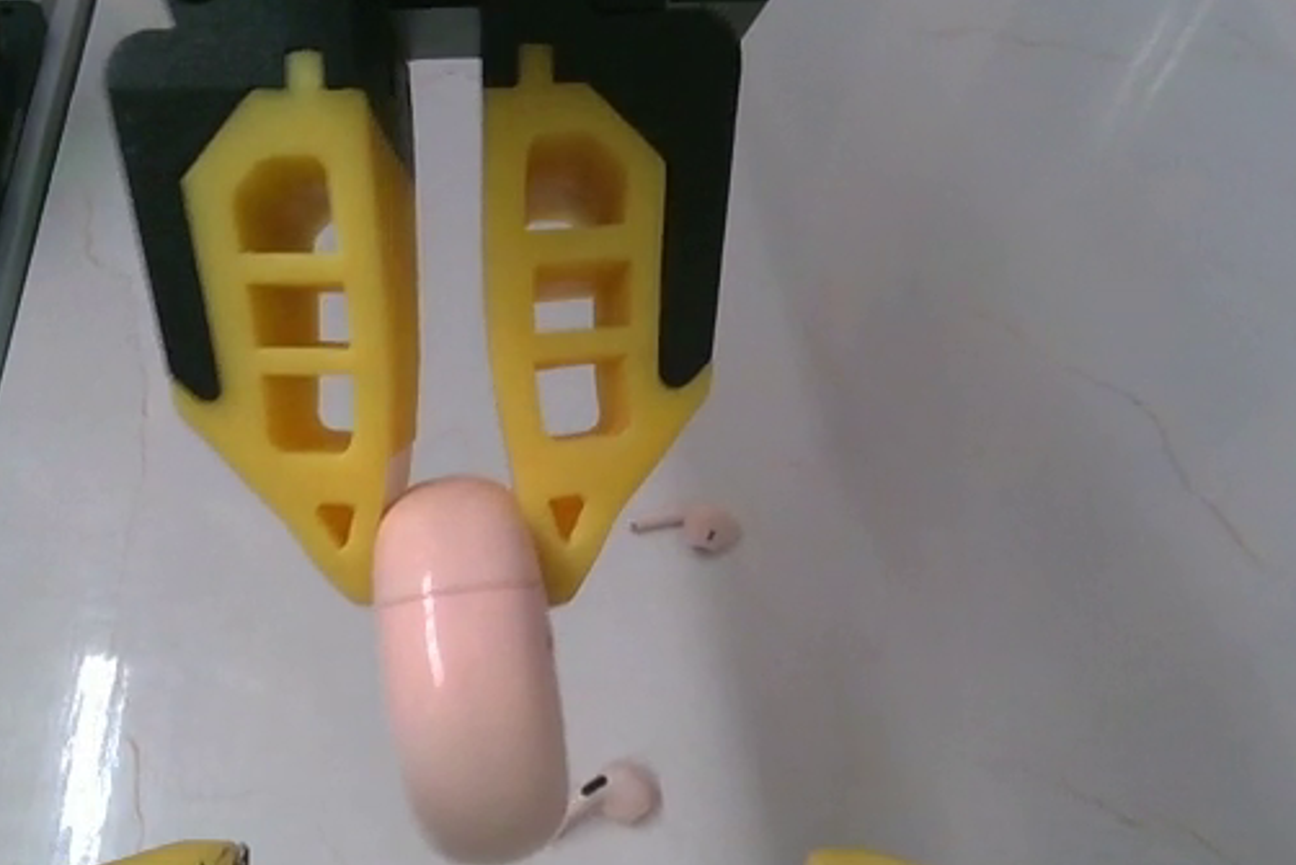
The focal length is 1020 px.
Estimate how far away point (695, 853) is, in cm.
27.7
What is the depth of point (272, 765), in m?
0.289
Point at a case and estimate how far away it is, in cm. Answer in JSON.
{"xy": [471, 685], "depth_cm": 10.8}
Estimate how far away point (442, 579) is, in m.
0.110
